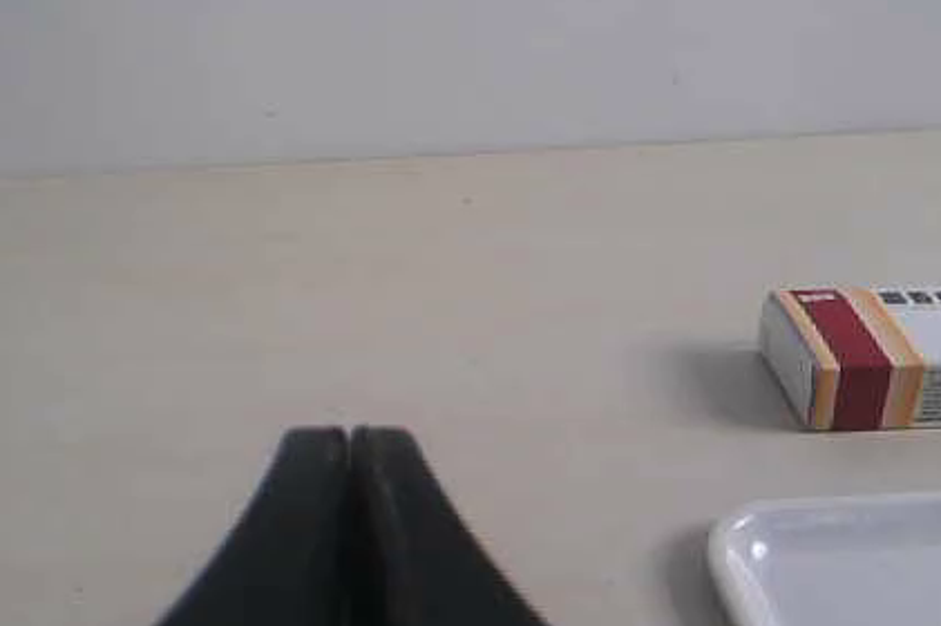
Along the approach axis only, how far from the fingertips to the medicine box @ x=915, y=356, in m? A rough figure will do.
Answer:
0.28 metres
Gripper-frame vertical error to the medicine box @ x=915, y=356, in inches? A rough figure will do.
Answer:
Down by 5 inches
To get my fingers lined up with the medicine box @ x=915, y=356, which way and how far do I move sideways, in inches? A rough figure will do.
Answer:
Right by 9 inches
